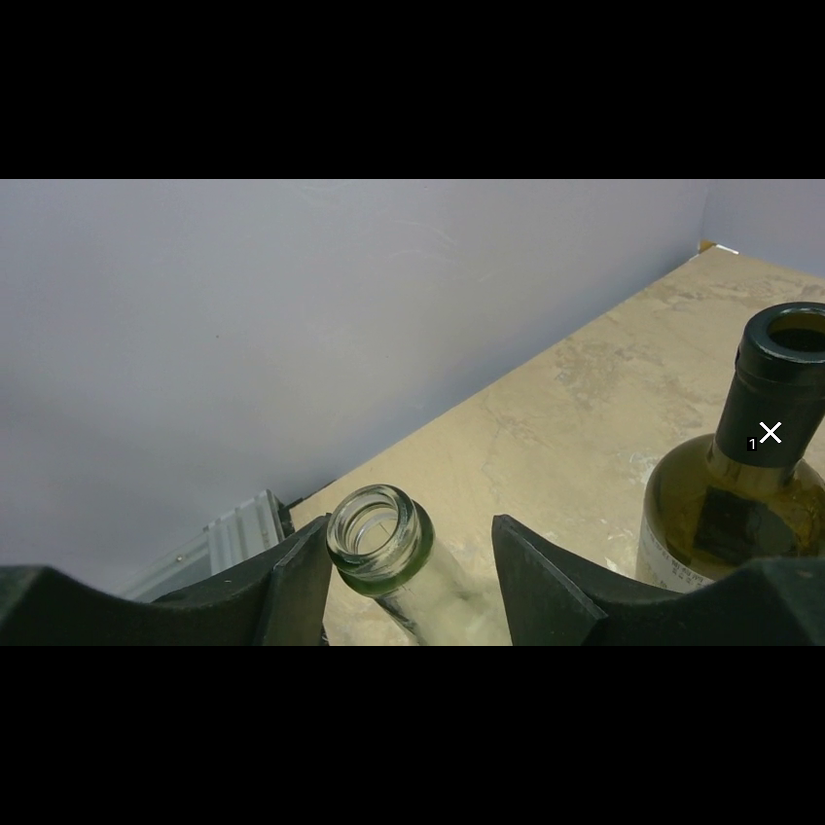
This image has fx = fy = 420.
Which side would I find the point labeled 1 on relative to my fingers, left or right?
right
